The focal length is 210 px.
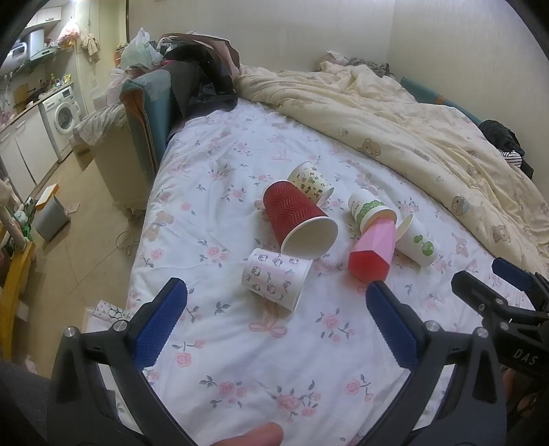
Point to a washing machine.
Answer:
[63, 115]

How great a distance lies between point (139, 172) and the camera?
2.232 feet

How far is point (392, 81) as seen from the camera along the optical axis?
96.0 centimetres

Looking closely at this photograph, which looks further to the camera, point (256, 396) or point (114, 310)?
point (114, 310)

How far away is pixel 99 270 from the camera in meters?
0.715

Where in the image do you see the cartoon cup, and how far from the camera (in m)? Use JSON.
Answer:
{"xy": [310, 181], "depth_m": 0.371}

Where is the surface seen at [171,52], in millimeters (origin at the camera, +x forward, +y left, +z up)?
(717, 533, 852)

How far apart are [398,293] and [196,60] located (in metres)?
1.202

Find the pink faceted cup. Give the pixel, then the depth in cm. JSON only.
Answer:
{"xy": [372, 254], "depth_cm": 25.9}

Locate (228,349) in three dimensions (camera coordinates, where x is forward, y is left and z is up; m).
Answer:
(0.210, 0.056, -0.151)

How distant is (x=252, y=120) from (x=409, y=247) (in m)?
0.573

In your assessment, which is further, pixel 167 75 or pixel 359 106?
pixel 359 106

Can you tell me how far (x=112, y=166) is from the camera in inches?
25.30

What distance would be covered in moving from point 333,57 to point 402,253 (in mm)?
1532

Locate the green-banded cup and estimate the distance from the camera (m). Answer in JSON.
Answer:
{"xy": [366, 209], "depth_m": 0.326}

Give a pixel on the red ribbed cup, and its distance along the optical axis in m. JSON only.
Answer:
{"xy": [298, 219], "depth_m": 0.265}

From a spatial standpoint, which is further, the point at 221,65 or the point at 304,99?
the point at 221,65

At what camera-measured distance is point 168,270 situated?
261mm

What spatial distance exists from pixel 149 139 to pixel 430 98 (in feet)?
4.839

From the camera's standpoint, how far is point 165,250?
0.910 feet

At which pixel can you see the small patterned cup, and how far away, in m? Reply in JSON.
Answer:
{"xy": [274, 278], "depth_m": 0.228}

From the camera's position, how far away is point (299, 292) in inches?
8.47

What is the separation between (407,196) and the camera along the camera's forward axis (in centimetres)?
42.0
